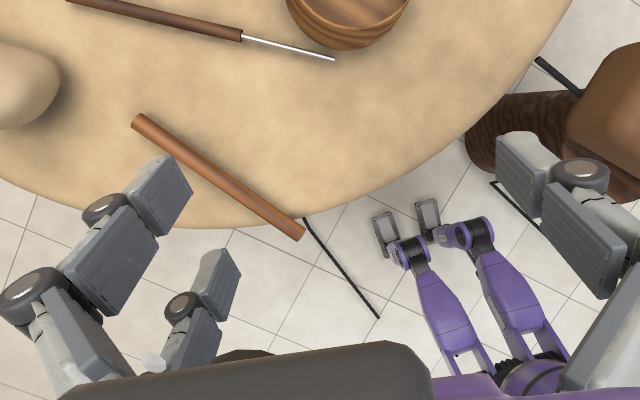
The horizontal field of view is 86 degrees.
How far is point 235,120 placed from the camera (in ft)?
2.31

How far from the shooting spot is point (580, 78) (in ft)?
4.82

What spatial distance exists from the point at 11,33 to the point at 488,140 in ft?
4.53

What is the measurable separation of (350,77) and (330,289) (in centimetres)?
114.6

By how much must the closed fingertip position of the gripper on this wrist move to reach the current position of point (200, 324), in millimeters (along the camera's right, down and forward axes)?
(-58, 54, -15)

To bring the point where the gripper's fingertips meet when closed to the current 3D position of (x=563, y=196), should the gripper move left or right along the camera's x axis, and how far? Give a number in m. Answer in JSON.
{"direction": "right", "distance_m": 0.061}

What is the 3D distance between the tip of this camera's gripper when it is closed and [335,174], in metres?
0.59

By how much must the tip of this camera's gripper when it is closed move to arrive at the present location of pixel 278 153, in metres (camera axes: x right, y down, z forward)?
(-0.097, -0.093, 0.570)

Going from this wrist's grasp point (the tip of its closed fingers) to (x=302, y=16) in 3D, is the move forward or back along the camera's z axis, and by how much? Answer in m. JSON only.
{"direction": "forward", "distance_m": 0.440}

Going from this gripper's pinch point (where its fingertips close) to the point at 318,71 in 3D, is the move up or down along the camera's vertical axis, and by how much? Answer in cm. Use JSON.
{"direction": "up", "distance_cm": 25.3}

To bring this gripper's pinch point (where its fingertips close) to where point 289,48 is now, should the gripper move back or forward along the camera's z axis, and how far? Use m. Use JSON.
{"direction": "forward", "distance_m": 0.506}

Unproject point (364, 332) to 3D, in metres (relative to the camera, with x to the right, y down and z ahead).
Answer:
(0.217, 0.646, 1.687)

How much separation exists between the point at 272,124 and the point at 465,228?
2.278ft

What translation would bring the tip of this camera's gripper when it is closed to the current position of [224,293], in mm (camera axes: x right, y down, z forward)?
(-55, 48, 9)

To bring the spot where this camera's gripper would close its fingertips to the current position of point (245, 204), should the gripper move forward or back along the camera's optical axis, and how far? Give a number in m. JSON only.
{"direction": "forward", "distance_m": 0.559}

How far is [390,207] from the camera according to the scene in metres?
1.55

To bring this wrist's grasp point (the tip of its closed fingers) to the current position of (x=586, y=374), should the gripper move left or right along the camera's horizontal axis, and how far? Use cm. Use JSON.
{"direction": "right", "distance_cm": 3.9}

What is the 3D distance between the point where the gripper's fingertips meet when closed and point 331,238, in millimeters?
1430

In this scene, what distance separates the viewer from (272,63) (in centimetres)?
68.4

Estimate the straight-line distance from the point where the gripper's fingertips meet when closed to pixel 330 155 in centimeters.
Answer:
58.3
